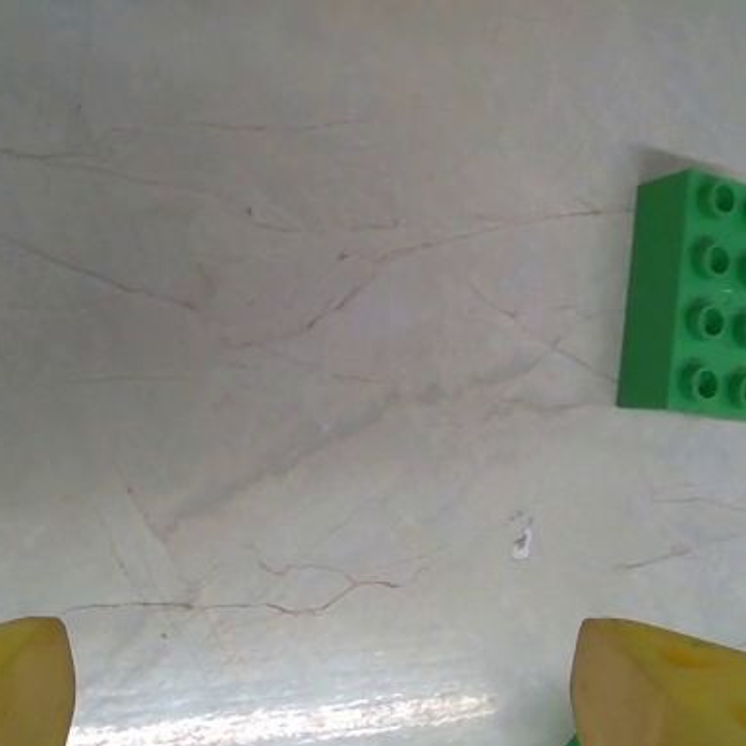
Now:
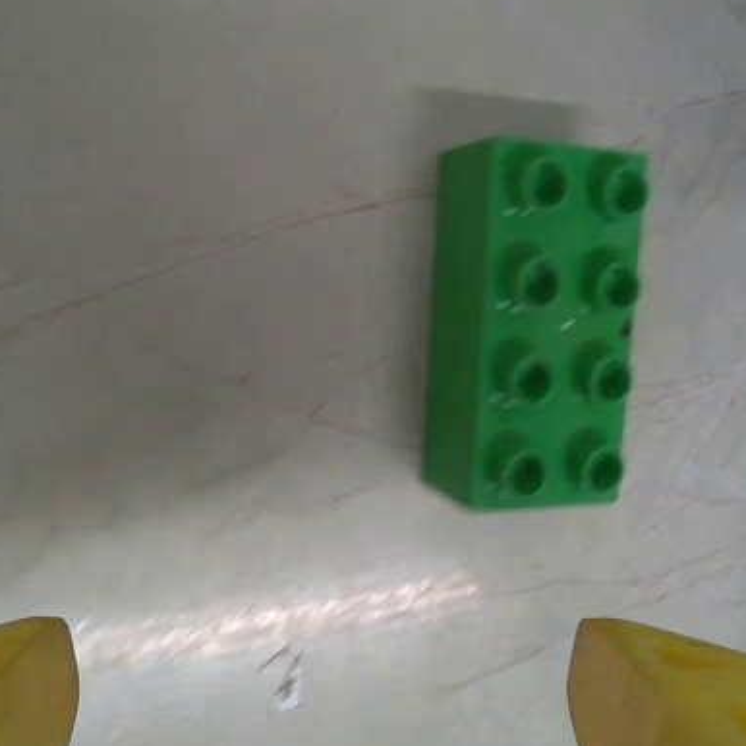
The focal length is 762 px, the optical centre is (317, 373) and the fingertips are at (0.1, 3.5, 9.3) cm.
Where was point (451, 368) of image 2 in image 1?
[650, 319]
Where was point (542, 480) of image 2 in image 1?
[715, 390]
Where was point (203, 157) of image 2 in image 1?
[503, 167]
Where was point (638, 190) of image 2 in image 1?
out of view
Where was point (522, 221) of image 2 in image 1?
[707, 222]
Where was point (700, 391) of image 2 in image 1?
out of view
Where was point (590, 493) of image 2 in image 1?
[743, 409]
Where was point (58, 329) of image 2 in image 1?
[411, 260]
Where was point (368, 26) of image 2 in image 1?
[600, 102]
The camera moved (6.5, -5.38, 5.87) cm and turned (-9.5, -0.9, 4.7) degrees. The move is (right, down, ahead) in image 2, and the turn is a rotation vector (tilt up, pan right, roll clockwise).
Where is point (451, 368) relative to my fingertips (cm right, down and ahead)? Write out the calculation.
Match in image 1: (650, 319)
Lens distortion: small
Without the rotation = (650, 319) rotated by (9.5, 0.9, -4.7) degrees = (663, 160)
Shift in x = 663 - 451 = 212 px
Pixels from centre = 663 - 317 = 346 px
Depth = (focal length * move right - pixels from centre * move ahead) / shift = (762 * 6.5 - 346 * 5.87) / 212 = (4953 - 2031.02) / 212 = 2921.98 / 212 = 13.8 cm
Right of the camera = (x - centre x) * depth / focal length = (451 - 317) * 13.8 / 762 = 2.4 cm
Down from the camera = (y - centre y) * depth / focal length = (368 - 373) * 13.8 / 762 = -0.1 cm
From the fingertips = (right, down, depth) - fingertips = (2.4, -0.1, 13.8) - (0.1, 3.5, 9.3) = (2.3, -3.6, 4.5) cm
Would closing now pinch that exact spot? no
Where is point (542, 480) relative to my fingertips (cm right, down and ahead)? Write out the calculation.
Match in image 1: (715, 390)
Lens distortion: small
Without the rotation = (715, 390) rotated by (9.5, 0.9, -4.7) degrees = (731, 228)
Shift in y = 228 - 480 = -252 px
Pixels from centre = 228 - 373 = -145 px
Depth = (focal length * move down - pixels from centre * move ahead) / shift = (762 * (-5.38) - (-145) * 5.87) / (-252) = (-4099.56 - (-851.15)) / (-252) = -3248.41 / (-252) = 12.9 cm
Right of the camera = (x - centre x) * depth / focal length = (542 - 317) * 12.9 / 762 = 3.8 cm
Down from the camera = (y - centre y) * depth / focal length = (480 - 373) * 12.9 / 762 = 1.8 cm
From the fingertips = (right, down, depth) - fingertips = (3.8, 1.8, 12.9) - (0.1, 3.5, 9.3) = (3.7, -1.7, 3.6) cm
Would closing now pinch that exact spot? no
